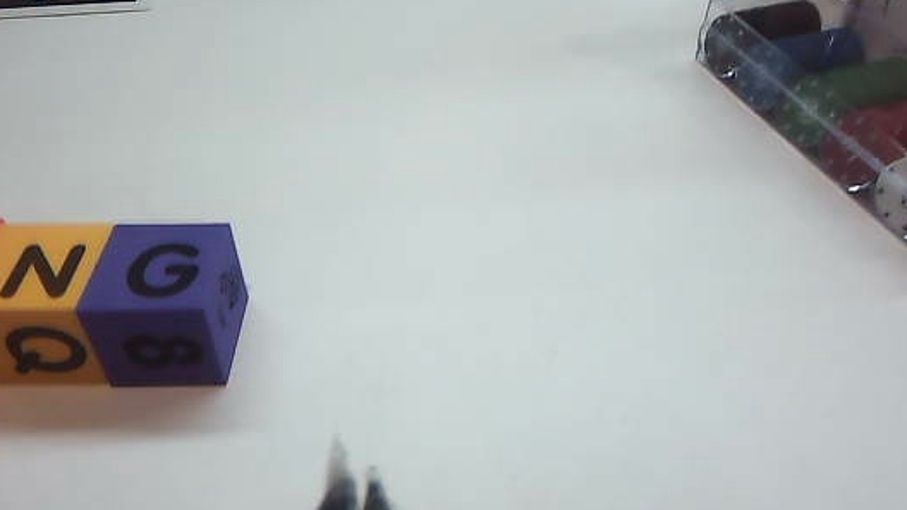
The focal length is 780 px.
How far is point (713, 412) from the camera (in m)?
0.333
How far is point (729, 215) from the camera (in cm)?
42.9
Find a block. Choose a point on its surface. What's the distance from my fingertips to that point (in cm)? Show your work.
Where the fingertips would meet: at (358, 500), depth ≈ 9.6 cm
Block: at (164, 303), depth ≈ 31.5 cm
Ahead = object depth - fingertip depth = 31.5 - 9.6 = 21.9 cm
Right of the fingertips ≈ -9.8 cm
Down from the fingertips ≈ 0.6 cm
Total distance = √(ahead² + right² + down²) = √(21.9² + (-9.8)² + 0.6²) = 24.0 cm
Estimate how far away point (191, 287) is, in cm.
32.1
